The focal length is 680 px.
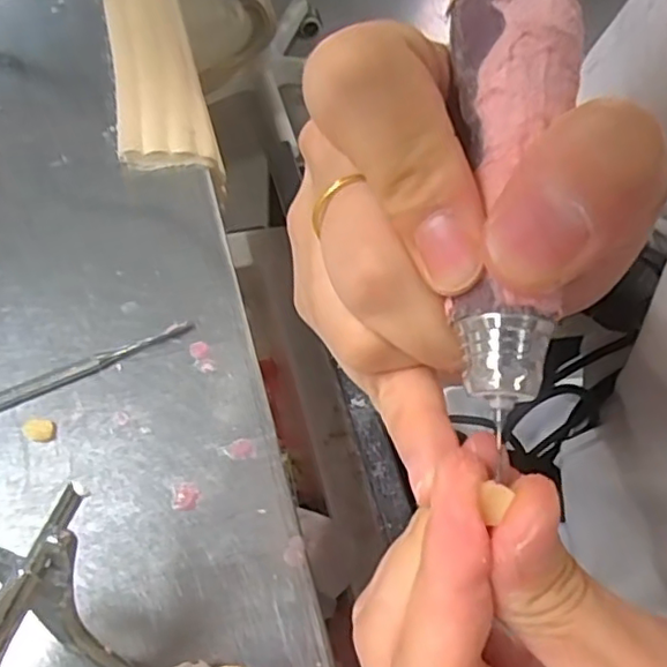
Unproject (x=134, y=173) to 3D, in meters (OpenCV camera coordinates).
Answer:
(-0.089, -0.070, 0.308)

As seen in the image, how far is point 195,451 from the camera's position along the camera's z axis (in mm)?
237

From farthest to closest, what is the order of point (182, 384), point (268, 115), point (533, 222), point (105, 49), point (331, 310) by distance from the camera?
point (268, 115) > point (105, 49) > point (182, 384) > point (331, 310) > point (533, 222)

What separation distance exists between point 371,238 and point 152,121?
0.713 feet

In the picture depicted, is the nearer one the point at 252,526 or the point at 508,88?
the point at 508,88

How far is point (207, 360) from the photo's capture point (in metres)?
0.259

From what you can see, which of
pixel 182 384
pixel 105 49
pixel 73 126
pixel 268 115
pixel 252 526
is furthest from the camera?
pixel 268 115

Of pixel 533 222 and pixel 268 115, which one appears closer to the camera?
pixel 533 222

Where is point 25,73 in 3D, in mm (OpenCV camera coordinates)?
(-150, -125, 340)

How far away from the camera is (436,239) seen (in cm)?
12.6

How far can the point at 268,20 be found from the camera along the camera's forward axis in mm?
1317

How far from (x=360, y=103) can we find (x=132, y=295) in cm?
17.6

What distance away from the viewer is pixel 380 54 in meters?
0.119

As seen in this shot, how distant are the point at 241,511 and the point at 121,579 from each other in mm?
45

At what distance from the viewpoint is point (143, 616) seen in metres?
0.204

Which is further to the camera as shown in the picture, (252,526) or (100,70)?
(100,70)

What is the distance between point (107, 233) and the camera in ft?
0.945

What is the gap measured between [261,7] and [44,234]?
1.126 metres

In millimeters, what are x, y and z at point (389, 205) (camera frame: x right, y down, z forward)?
(10, -23, 129)

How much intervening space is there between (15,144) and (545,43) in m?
0.256

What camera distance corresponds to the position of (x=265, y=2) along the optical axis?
4.230ft

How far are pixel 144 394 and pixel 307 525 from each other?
5.44 inches

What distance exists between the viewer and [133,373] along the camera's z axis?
0.828 feet
